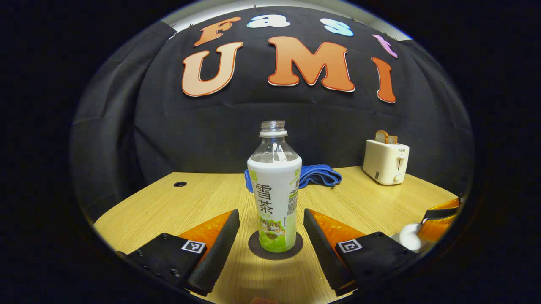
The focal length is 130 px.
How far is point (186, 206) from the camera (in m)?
0.281
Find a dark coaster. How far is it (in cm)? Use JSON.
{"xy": [265, 254], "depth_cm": 14.1}
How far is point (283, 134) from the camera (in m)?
0.122
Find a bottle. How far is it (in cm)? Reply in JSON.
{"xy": [275, 163], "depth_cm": 11.0}
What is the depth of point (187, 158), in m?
0.505
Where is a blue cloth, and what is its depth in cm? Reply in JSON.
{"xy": [316, 173], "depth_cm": 39.5}
